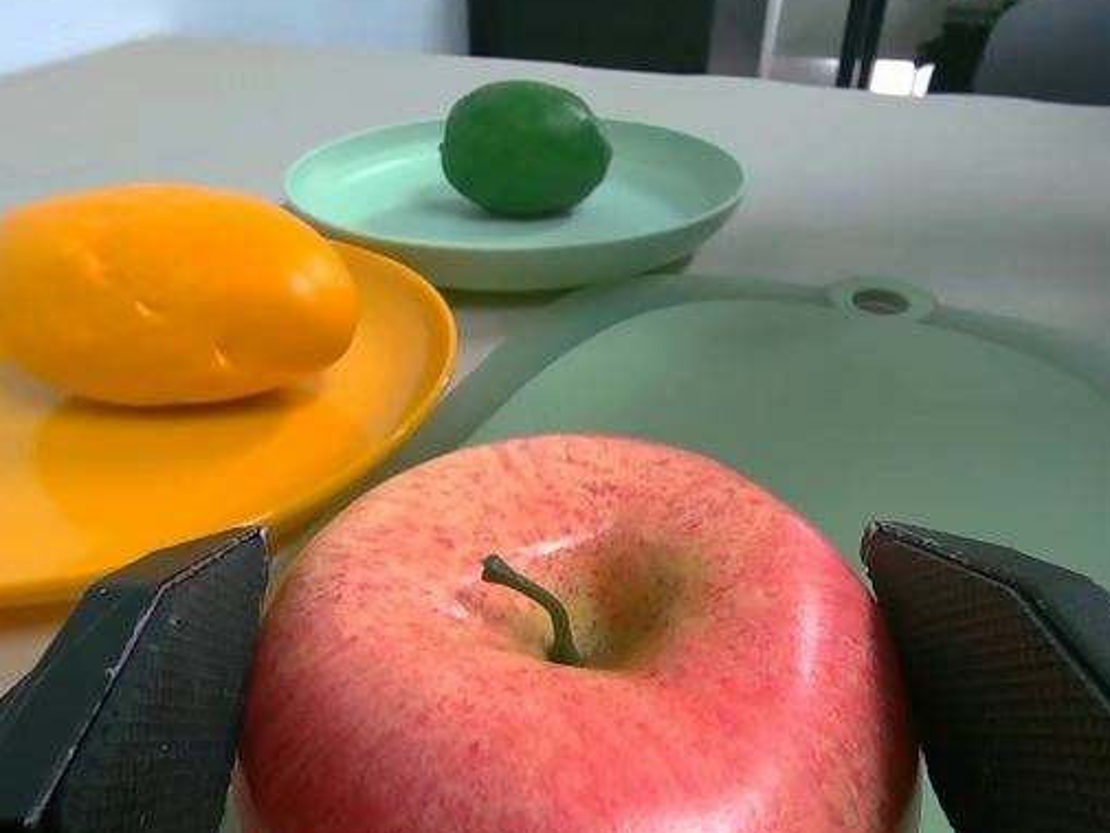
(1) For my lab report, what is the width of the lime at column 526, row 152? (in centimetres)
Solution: 6.8cm.
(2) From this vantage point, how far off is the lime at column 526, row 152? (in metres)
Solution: 0.339m.
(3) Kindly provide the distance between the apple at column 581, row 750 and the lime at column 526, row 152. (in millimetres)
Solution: 307mm.
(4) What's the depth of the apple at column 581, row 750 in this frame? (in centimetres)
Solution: 7.2cm.
